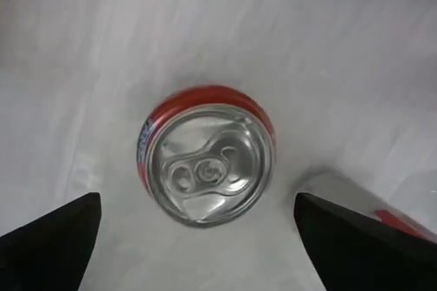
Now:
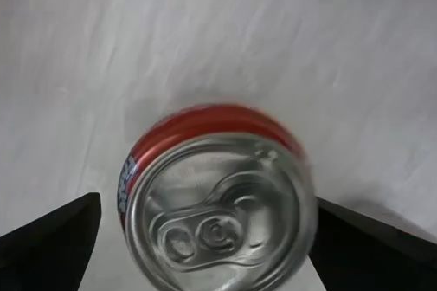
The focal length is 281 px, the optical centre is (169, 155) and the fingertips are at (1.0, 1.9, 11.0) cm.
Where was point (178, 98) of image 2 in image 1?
[172, 81]
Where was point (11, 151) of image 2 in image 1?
[27, 123]
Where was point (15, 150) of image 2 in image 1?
[30, 122]
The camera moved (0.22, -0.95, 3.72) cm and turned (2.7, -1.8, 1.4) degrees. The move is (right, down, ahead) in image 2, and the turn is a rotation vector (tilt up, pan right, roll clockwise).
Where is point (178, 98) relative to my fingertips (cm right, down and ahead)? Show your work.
In image 1: (172, 81)
Lens distortion: small
Without the rotation = (172, 81) rotated by (-2.7, 1.8, -1.4) degrees = (179, 95)
Shift in y = 95 - 98 = -3 px, too small to triangulate
Estimated depth: about 18.6 cm
Right of the camera = (x - centre x) * depth / focal length = (178 - 169) * 18.6 / 281 = 0.6 cm
Down from the camera = (y - centre y) * depth / focal length = (98 - 155) * 18.6 / 281 = -3.8 cm
From the fingertips = (right, down, depth) - fingertips = (0.6, -3.8, 18.6) - (1.0, 1.9, 11.0) = (-0.4, -5.7, 7.6) cm
If I closed now, would that point be between the fingertips? no
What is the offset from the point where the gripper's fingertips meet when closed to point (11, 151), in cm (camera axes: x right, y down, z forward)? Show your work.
In image 1: (27, 123)
Lens distortion: small
Without the rotation = (27, 123) rotated by (-2.7, 1.8, -1.4) degrees = (38, 140)
Shift in x = 38 - 11 = 27 px
Pixels from centre = 38 - 169 = -131 px
Depth = (focal length * move right - pixels from centre * move ahead) / shift = (281 * 0.22 - (-131) * 3.72) / 27 = (61.82 - (-487.32)) / 27 = 549.14 / 27 = 20.3 cm
Right of the camera = (x - centre x) * depth / focal length = (11 - 169) * 20.3 / 281 = -11.4 cm
Down from the camera = (y - centre y) * depth / focal length = (151 - 155) * 20.3 / 281 = -0.3 cm
From the fingertips = (right, down, depth) - fingertips = (-11.4, -0.3, 20.3) - (1.0, 1.9, 11.0) = (-12.4, -2.2, 9.3) cm
If I closed now, would that point be between the fingertips? no
